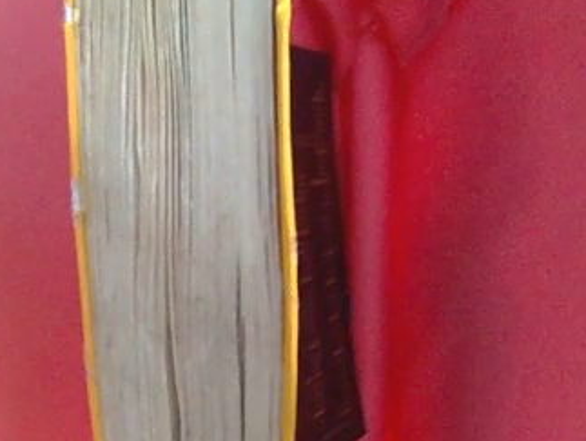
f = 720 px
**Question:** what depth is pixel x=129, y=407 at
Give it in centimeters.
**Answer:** Looks like 5.7 centimeters.

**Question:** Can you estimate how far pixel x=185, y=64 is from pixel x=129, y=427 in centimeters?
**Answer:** Estimated: 3.0 centimeters.

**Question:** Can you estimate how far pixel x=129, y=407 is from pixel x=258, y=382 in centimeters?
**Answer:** Roughly 1.1 centimeters in a straight line.

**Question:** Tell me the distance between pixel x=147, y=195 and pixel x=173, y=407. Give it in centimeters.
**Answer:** Roughly 1.8 centimeters in a straight line.

